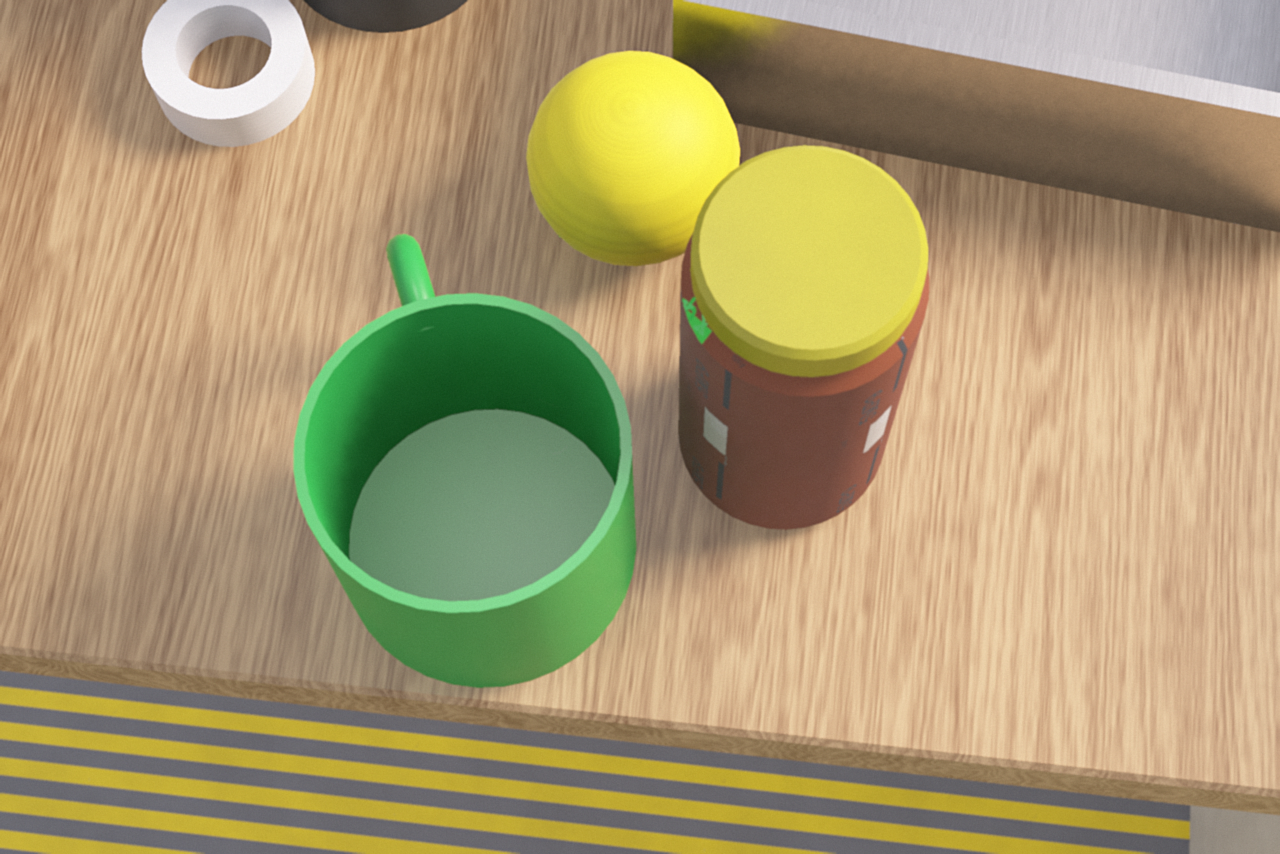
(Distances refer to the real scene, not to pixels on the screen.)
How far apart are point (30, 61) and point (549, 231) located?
189 millimetres

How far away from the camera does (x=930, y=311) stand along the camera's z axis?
64.7 cm

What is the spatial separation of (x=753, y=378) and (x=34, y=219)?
11.01 inches

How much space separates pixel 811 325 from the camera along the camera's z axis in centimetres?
49.6

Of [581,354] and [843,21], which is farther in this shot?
[843,21]

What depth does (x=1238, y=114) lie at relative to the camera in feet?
1.959

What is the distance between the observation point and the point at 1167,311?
0.646 m

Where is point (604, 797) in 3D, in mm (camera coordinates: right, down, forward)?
(-26, 273, 1480)

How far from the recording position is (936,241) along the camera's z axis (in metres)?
0.656

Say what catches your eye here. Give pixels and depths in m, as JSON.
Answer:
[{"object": "jar", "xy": [797, 333], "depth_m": 0.495}, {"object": "ball", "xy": [629, 156], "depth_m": 0.597}]

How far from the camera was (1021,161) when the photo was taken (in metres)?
0.652

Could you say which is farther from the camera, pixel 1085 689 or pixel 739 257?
pixel 1085 689

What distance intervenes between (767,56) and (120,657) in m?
0.272

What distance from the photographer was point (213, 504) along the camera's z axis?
0.627 meters

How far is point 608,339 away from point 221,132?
146 millimetres

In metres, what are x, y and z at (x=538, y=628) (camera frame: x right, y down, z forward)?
(-0.028, 0.056, 0.557)

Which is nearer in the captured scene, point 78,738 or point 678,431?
point 678,431

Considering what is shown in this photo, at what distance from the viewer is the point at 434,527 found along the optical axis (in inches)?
24.40
